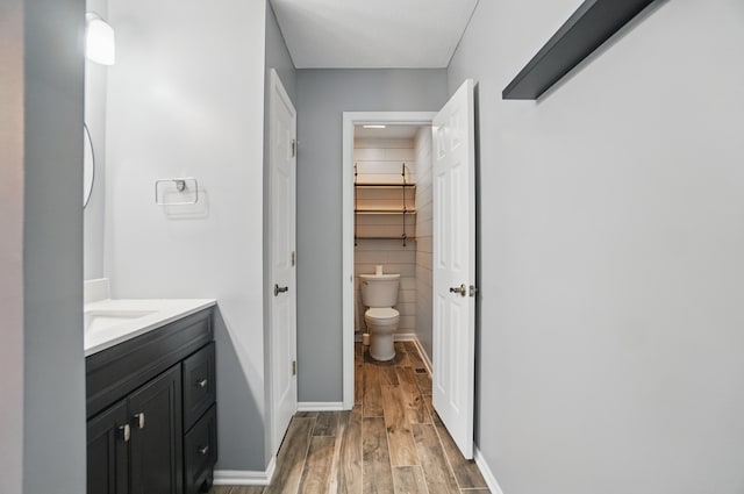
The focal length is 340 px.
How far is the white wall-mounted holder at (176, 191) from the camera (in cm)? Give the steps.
Edges: (154, 193), (199, 190)
Physical size: about 23.0 cm
Size in the image = sqrt((199 - 154)^2 + (193 - 190)^2) = 45 px
Depth = focal length * physical size / size in the image = 340 * 23.0 / 45 = 173.8 cm
